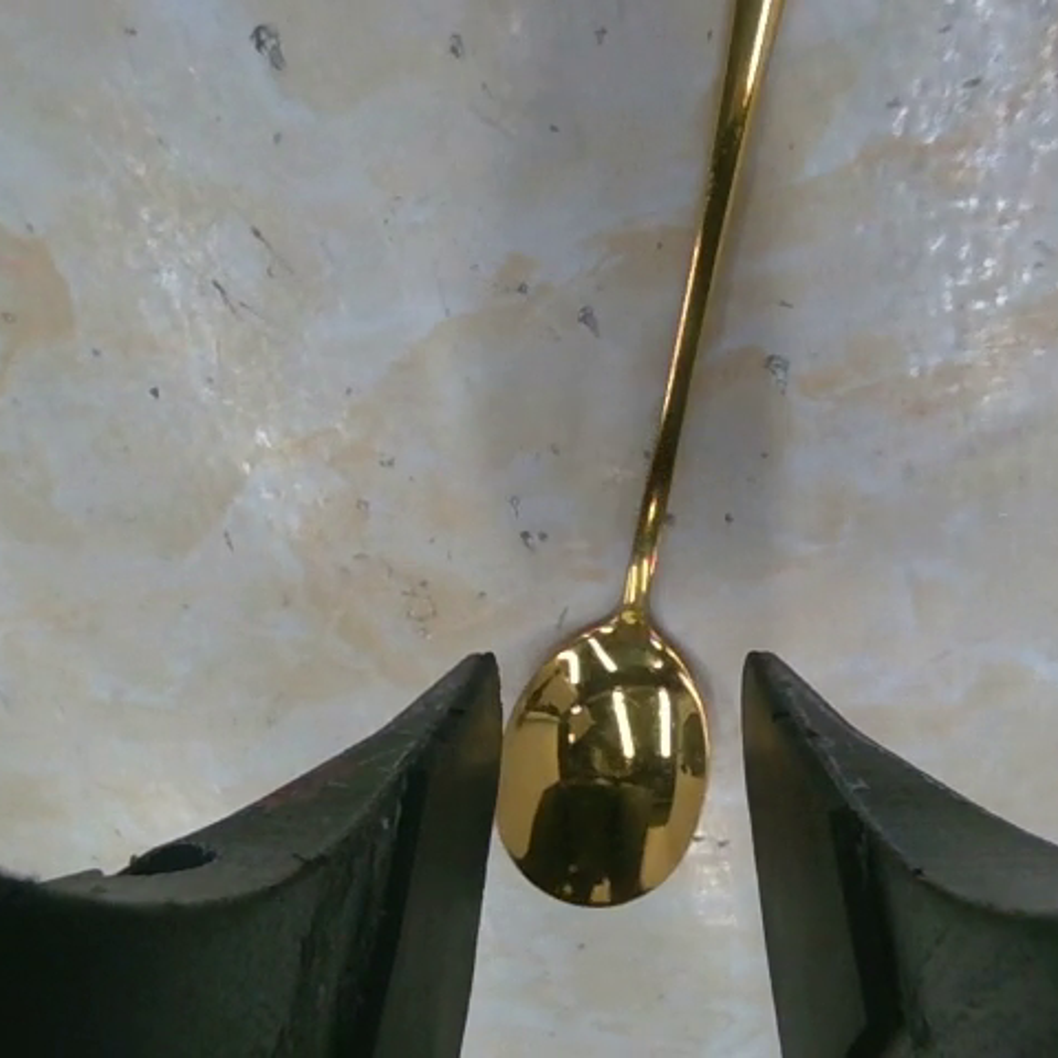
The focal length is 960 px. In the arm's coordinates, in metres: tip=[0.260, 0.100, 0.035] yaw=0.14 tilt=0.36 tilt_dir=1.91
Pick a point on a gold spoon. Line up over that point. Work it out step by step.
Gold spoon: pixel (602, 737)
Where the gripper would land: (633, 582)
Gap right in the image ~ -0.005 m
Gap up in the image ~ -0.026 m
Image right, in the arm's axes = (cos(yaw), sin(yaw)) = (cos(0.14), sin(0.14)) = (0.990, 0.140)
Image up, in the arm's axes = (-sin(yaw), cos(yaw)) = (-0.140, 0.990)
Move = gap right * image right + gap up * image up = -0.005 * (0.990, 0.140) + (-0.026) * (-0.140, 0.990) = (-0.001, -0.026) m
Target = tip + move = (0.260, 0.100) + (-0.001, -0.026) = (0.259, 0.074) m
Distance to move = sqrt((-0.001)**2 + (-0.026)**2) = 0.026 m
Lined up to begin with (within 0.02 m)? 0.026 >= 0.02, so no
